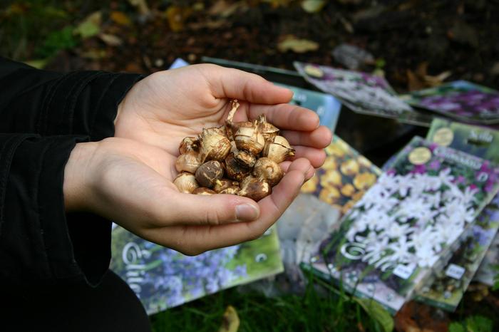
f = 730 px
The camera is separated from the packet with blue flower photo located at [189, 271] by 54.5 cm.
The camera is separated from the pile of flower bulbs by 46.9 cm.
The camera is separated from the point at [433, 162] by 58.3 cm.
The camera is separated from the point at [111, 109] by 46.3 cm.
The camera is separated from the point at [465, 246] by 52.8 cm.
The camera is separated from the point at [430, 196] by 55.9 cm.
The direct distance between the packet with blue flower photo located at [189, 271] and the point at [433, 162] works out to 21.3 cm.
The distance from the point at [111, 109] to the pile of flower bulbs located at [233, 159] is 8.4 cm.
